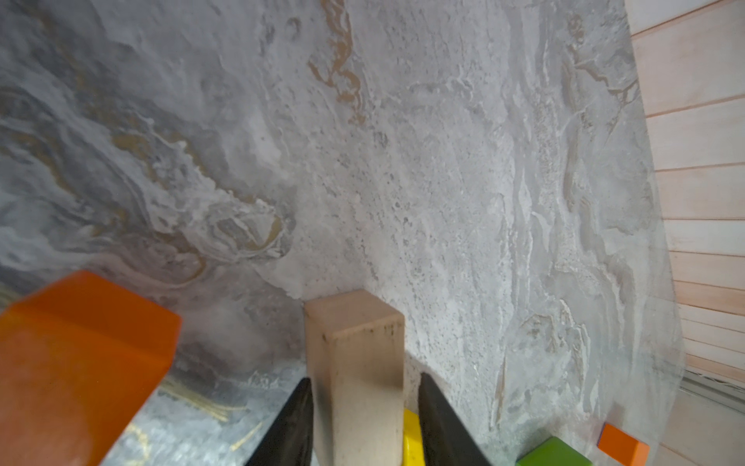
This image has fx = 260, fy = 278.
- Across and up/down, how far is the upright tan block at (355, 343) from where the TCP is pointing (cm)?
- You'd go 0.3 cm to the left and 2.2 cm up.
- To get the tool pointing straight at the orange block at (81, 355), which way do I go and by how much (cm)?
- Shift it 5.9 cm to the left and 4.3 cm up.
